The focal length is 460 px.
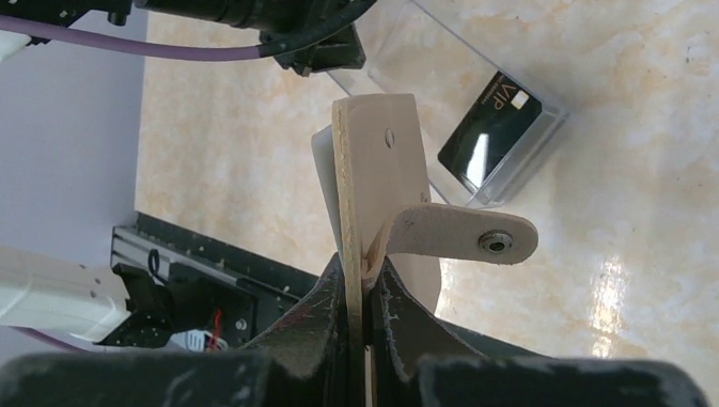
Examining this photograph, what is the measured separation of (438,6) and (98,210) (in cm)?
67.7

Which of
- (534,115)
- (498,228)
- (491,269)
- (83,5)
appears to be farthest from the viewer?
(491,269)

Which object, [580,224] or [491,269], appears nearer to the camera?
[580,224]

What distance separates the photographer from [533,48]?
1.152 feet

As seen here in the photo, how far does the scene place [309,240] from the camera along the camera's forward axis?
0.51 metres

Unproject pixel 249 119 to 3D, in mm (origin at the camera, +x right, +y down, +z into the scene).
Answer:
(-137, -105, 579)

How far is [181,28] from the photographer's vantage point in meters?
0.68

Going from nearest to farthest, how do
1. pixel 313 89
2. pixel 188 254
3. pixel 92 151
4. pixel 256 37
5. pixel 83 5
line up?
pixel 83 5 < pixel 313 89 < pixel 256 37 < pixel 188 254 < pixel 92 151

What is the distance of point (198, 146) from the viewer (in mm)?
655

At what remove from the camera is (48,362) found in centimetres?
3.4

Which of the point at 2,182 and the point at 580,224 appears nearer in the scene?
the point at 580,224

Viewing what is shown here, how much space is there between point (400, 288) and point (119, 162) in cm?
82.8

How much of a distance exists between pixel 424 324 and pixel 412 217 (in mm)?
71

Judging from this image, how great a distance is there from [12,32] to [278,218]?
1.094ft

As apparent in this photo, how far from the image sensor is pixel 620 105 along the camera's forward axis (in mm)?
313

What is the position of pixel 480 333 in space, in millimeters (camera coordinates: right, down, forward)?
(101, 109, 385)

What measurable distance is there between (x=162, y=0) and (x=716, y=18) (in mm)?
343

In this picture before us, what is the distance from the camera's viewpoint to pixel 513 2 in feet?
1.18

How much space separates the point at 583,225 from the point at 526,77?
0.402ft

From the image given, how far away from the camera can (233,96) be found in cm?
60.0

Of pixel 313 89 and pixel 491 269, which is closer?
pixel 491 269

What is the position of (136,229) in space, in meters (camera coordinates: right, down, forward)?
(-0.390, 0.045, 0.820)

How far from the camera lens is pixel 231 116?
23.72 inches
